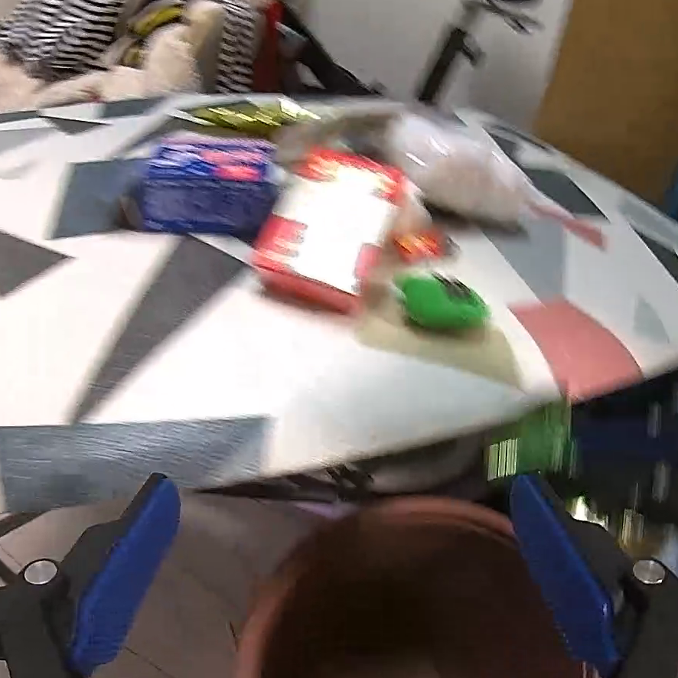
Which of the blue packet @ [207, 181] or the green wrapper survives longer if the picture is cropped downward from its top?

The green wrapper

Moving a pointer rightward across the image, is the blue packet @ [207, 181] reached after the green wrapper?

No

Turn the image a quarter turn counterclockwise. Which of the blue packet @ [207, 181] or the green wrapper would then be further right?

The green wrapper

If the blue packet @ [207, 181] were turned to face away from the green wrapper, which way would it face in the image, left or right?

Left

